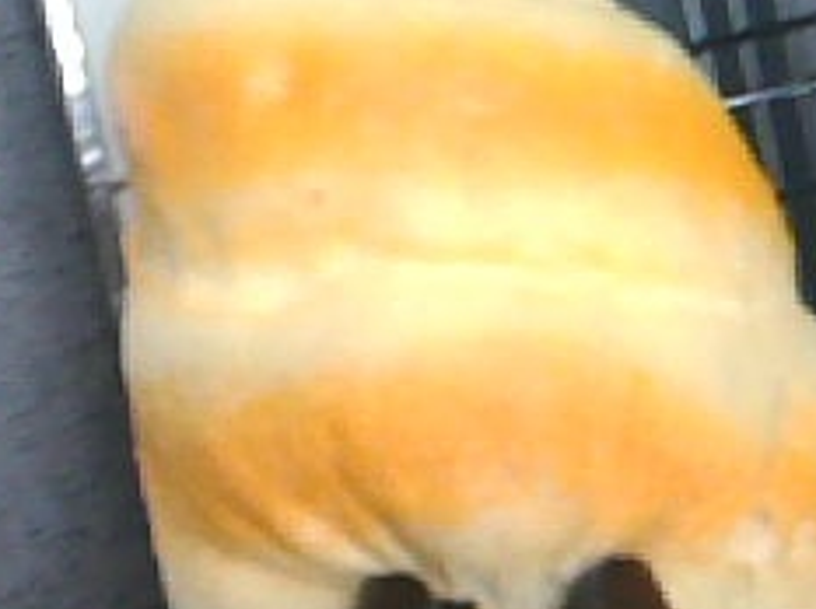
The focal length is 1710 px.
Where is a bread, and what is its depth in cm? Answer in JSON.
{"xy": [460, 309], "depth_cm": 11.5}
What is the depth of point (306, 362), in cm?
11.5
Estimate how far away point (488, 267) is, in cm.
11.9
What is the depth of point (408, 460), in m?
0.110
